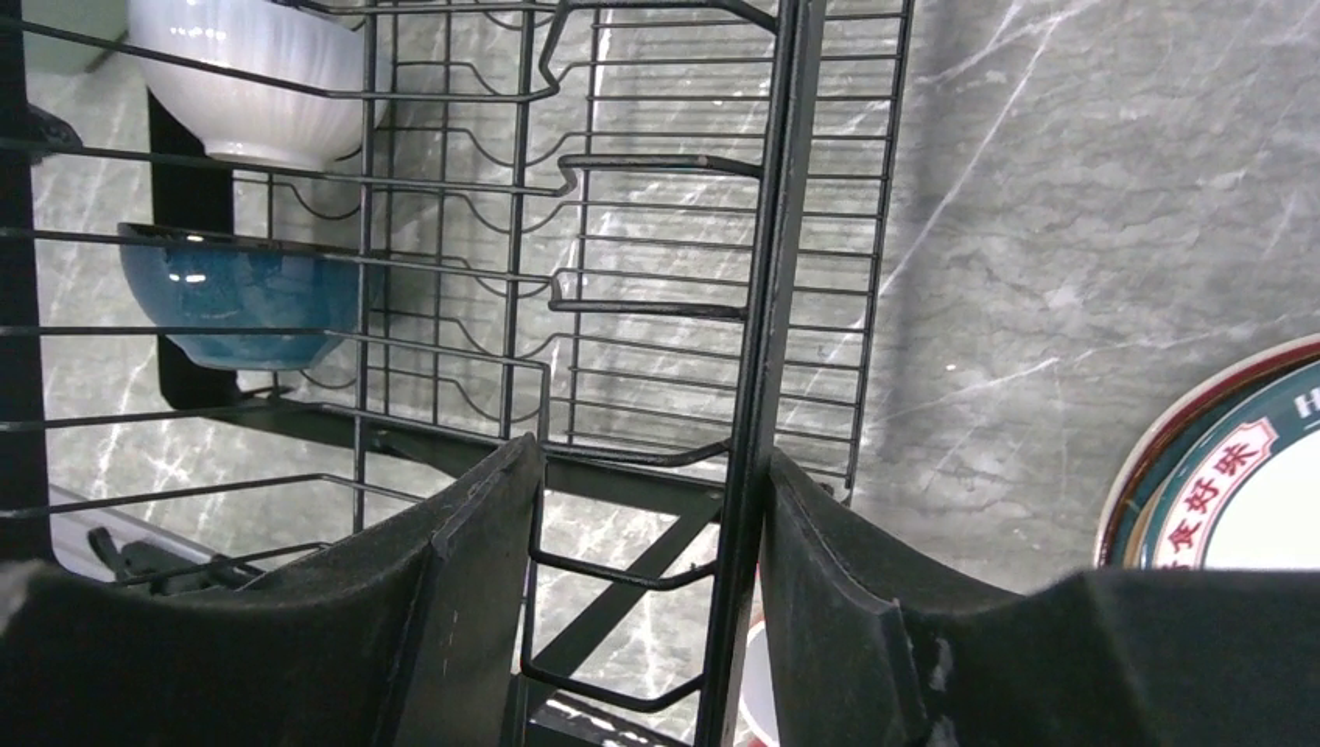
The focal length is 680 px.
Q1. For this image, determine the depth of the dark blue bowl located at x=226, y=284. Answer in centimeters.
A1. It's 33.6 cm away.

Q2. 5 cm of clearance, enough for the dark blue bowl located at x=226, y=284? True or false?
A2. false

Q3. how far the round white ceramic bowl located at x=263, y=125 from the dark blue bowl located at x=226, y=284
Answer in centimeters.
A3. 8.1 cm

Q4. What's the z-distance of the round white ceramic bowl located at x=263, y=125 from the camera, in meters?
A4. About 0.328 m.

